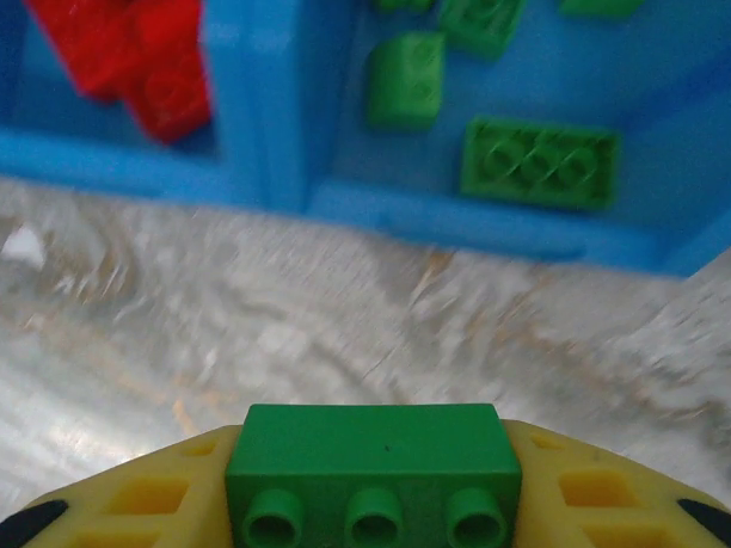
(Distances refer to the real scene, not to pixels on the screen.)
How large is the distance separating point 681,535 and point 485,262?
173 millimetres

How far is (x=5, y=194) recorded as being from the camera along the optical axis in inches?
8.75

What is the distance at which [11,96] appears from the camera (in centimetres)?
21.6

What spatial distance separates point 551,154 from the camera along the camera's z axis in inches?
7.76

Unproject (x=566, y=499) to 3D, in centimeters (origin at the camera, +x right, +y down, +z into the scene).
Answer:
(2.8, 3.2, 6.5)

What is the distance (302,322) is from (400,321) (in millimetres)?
47

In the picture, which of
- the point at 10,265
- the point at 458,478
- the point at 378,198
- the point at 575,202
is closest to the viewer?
the point at 458,478

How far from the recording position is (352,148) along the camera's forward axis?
8.60 inches

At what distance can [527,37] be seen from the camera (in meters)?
0.22

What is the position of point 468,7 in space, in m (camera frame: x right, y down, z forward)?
(0.045, -0.115, 0.199)

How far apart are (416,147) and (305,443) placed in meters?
0.17

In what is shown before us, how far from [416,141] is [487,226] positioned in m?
0.07

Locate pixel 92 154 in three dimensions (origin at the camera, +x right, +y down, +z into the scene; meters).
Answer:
(-0.099, -0.043, 0.167)

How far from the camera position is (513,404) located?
0.22m

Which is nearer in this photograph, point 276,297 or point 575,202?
point 575,202

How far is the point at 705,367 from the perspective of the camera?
0.22 metres

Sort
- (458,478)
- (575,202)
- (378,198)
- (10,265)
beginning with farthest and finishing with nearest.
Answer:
1. (10,265)
2. (575,202)
3. (378,198)
4. (458,478)

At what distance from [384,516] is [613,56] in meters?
0.23

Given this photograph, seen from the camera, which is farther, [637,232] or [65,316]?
[65,316]

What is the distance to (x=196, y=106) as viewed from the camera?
20.1 cm

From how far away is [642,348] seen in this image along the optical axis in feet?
0.73

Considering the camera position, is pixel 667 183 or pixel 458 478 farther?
pixel 667 183

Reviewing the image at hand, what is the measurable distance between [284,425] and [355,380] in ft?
0.49
